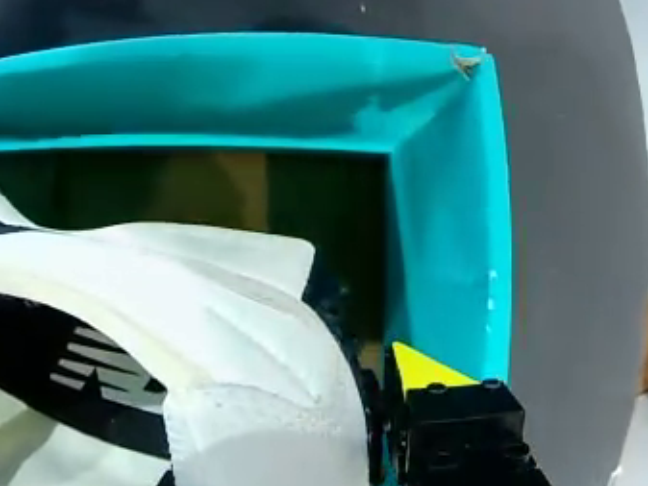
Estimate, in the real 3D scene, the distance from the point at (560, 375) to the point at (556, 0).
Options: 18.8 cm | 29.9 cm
29.9 cm
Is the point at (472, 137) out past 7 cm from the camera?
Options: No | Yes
Yes
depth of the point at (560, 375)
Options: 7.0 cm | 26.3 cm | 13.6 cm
26.3 cm
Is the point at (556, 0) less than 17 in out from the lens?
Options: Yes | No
Yes
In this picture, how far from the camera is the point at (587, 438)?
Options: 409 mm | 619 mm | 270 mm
270 mm
